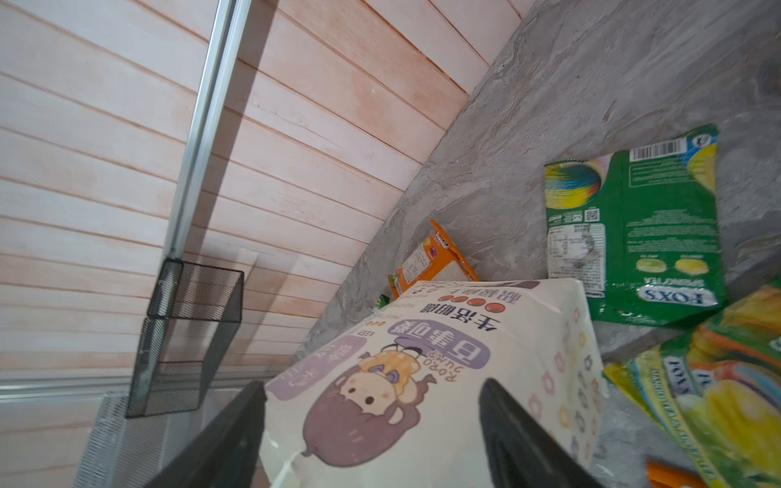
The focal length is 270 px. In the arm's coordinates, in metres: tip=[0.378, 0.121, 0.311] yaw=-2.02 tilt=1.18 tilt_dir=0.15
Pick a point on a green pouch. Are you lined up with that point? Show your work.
Green pouch: pixel (630, 212)
Where the gripper would land if lowered vertically: (627, 381)
Gap right in the image ≈ 0.044 m
Gap up in the image ≈ 0.138 m
Image right, in the arm's axes = (cos(yaw), sin(yaw)) = (cos(-2.02), sin(-2.02)) = (-0.434, -0.901)
Image up, in the arm's axes = (-sin(yaw), cos(yaw)) = (0.901, -0.434)
Move = gap right × image right + gap up × image up = 0.044 × (-0.434, -0.901) + 0.138 × (0.901, -0.434) = (0.105, -0.100) m
Target = tip + move = (0.378, 0.121) + (0.105, -0.100) = (0.483, 0.021) m
Length of the move = √(0.105² + (-0.100)²) = 0.145 m
Lined up (within 0.02 m)? 0.145 ≥ 0.02, so no
